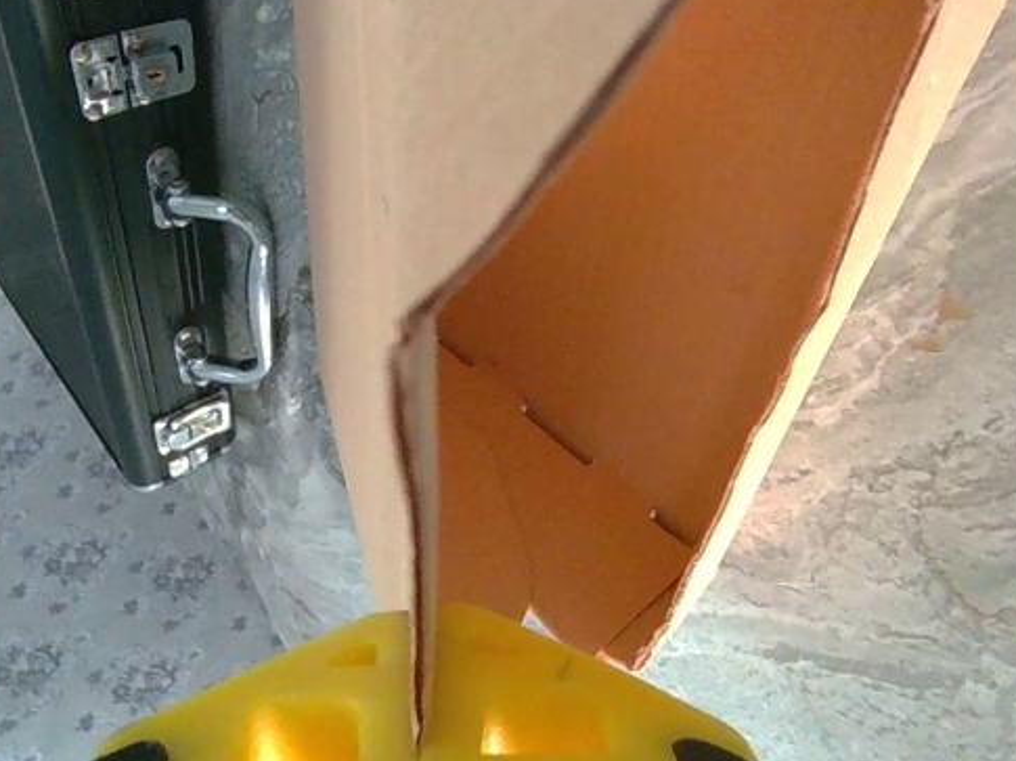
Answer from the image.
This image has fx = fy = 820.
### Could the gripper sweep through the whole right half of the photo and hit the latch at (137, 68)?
No.

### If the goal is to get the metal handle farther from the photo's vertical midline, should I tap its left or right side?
Right.

